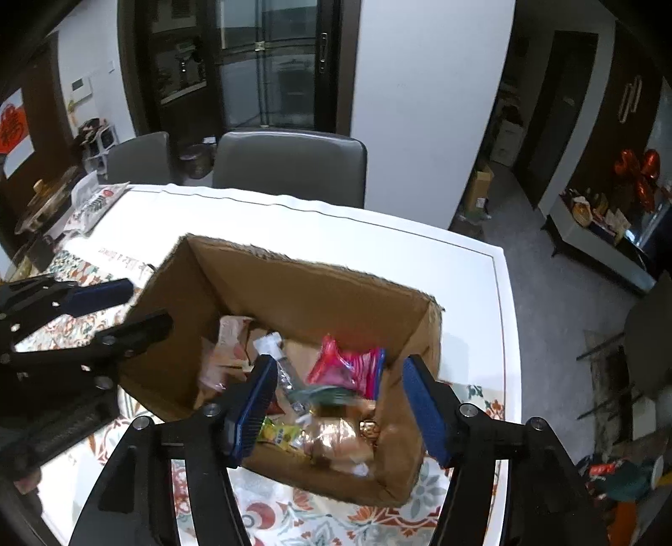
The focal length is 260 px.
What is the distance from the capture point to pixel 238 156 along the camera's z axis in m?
0.514

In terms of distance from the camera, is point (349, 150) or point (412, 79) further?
point (412, 79)

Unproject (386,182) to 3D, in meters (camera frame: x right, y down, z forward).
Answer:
(0.238, -0.550, 1.232)

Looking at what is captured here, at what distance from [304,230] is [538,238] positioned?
218.4 cm

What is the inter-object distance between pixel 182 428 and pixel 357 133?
1266mm

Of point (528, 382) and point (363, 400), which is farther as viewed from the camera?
point (528, 382)

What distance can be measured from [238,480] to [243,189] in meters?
0.569

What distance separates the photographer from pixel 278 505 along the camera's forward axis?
20.2cm

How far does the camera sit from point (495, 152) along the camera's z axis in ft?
8.124

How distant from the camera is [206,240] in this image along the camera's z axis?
0.688ft

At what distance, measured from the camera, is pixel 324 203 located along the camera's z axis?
494mm

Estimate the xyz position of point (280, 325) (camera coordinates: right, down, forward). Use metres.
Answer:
(-0.069, 0.042, 0.295)

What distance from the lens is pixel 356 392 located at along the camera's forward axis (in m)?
0.252

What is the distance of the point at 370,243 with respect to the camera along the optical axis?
438mm

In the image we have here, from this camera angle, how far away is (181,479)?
0.657ft

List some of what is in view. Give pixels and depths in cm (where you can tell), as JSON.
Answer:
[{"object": "pink packet", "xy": [349, 370], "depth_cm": 25.8}, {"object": "open cardboard box", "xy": [294, 289], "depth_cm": 22.5}, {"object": "printed bag", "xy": [95, 201]}]

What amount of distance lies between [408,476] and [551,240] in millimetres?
2505

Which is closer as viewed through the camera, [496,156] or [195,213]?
[195,213]
